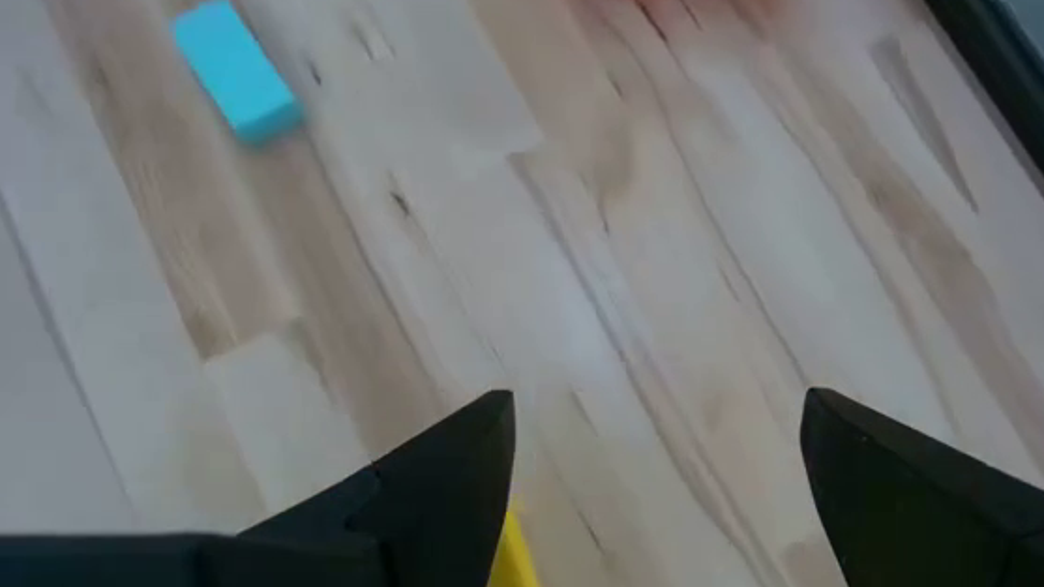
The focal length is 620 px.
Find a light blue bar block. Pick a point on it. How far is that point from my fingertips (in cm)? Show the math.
Where the fingertips would meet: at (661, 418), depth ≈ 10.9 cm
Light blue bar block: at (240, 77), depth ≈ 26.4 cm
Ahead = object depth - fingertip depth = 26.4 - 10.9 = 15.5 cm
Right of the fingertips ≈ -16.8 cm
Down from the fingertips ≈ -12.1 cm
Distance = √(ahead² + right² + down²) = √(15.5² + (-16.8)² + (-12.1)²) = 25.9 cm
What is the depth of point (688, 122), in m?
0.302
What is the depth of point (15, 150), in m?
0.261
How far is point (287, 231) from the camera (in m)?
0.267
